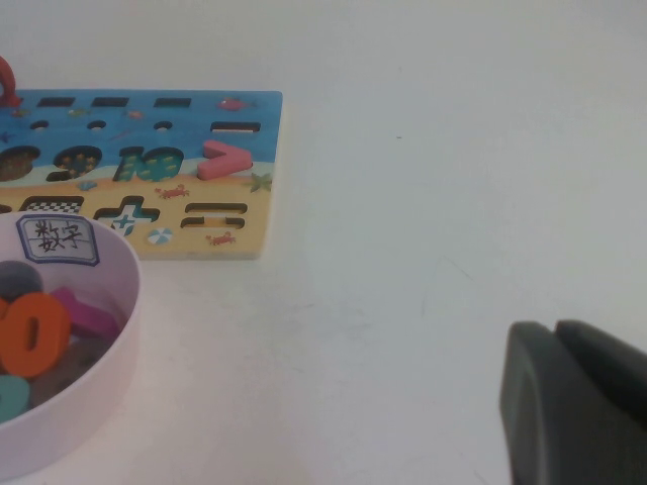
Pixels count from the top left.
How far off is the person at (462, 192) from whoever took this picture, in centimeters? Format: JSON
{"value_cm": null}

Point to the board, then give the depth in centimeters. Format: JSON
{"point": [265, 112], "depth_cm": 44.6}

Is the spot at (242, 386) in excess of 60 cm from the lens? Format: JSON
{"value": false}

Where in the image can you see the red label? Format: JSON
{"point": null}

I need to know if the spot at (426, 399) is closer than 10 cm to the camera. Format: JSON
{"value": false}

